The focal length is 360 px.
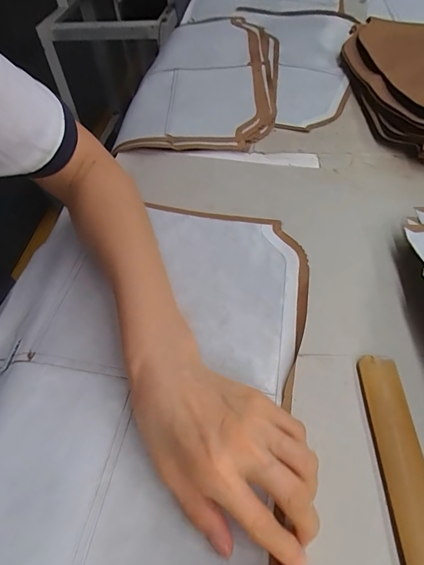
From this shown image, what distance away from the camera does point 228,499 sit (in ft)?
0.674

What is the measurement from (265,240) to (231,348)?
137mm

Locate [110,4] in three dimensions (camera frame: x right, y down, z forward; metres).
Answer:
(-0.399, -1.094, 1.438)

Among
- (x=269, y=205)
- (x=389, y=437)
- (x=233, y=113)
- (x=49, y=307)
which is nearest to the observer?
(x=389, y=437)

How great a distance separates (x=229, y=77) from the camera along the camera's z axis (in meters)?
0.611

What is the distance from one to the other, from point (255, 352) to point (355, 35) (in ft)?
2.148

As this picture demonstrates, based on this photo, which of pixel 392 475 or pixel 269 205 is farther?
pixel 269 205

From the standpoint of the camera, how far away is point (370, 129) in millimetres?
518

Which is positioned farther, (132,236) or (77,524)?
(132,236)

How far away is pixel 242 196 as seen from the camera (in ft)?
1.570

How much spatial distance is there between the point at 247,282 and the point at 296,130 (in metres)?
0.299

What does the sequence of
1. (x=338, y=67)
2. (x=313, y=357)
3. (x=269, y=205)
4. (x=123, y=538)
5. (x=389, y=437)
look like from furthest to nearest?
1. (x=338, y=67)
2. (x=269, y=205)
3. (x=313, y=357)
4. (x=389, y=437)
5. (x=123, y=538)

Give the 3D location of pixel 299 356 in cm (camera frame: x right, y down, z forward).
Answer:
(7.6, 6.4, 31.6)

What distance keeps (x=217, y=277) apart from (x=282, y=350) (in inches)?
3.87

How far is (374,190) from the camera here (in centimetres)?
43.2

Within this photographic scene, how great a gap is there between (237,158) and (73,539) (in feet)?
1.452

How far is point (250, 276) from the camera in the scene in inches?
14.47

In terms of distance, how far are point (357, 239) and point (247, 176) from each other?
167 millimetres

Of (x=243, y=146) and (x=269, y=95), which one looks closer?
(x=243, y=146)

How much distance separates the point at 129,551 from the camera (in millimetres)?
234

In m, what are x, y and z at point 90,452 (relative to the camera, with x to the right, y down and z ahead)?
(-0.090, 0.125, 0.270)

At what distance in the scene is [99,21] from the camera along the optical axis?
1467 millimetres

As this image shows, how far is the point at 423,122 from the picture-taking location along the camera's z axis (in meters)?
0.461
